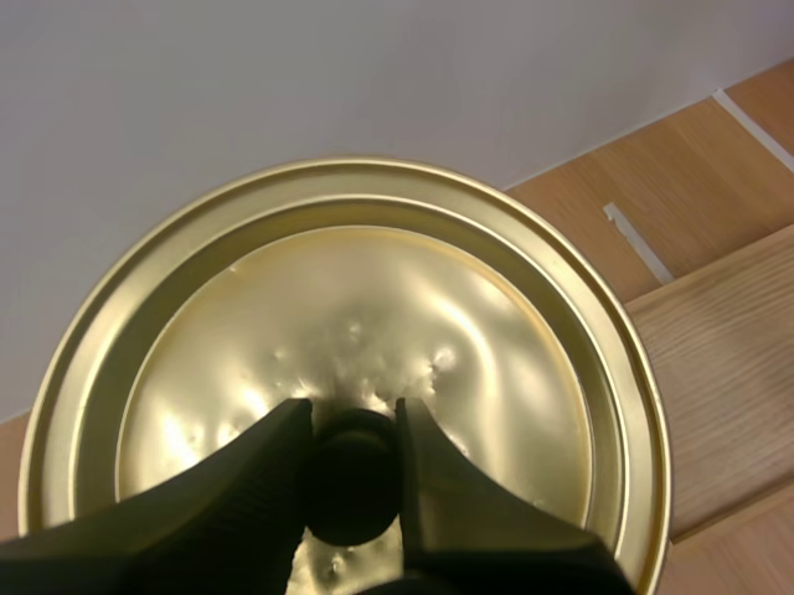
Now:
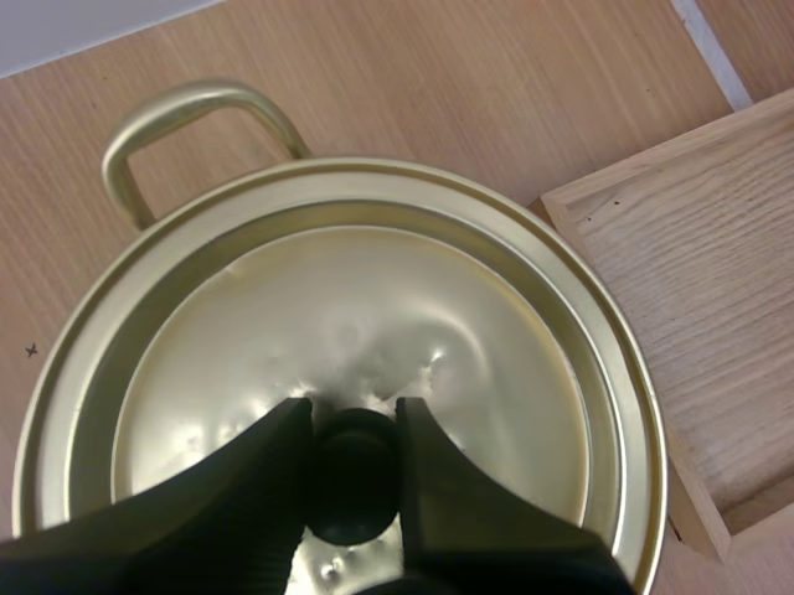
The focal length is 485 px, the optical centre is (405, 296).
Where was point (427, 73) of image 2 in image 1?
hidden
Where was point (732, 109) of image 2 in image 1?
[662, 284]
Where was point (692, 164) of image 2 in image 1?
[635, 320]
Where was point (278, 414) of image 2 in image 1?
on the gripper
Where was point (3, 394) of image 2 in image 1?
hidden
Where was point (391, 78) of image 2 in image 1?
hidden
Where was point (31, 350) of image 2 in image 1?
hidden
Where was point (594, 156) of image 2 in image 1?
hidden
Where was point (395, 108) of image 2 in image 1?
hidden
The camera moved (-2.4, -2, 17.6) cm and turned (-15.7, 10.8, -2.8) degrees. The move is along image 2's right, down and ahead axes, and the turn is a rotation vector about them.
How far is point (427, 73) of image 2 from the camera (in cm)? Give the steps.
Same point in image 1: hidden, so can't triangulate
Estimated depth ≈ 22.5 cm
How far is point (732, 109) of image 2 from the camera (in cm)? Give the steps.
Same point in image 1: (662, 284)
Lens distortion: small
Corrected for the turn = (662, 284) rotated by (15.7, -10.8, 2.8) degrees = (565, 163)
Parallax in x = 565 - 732 = -167 px
Pixels from centre = 565 - 405 = 160 px
Depth = (focal length × move right - pixels from centre × move ahead) / parallax = (485 × (-2.4) - 160 × 17.6) / (-167) = (-1164 - 2816) / (-167) = -3980 / (-167) = 23.8 cm
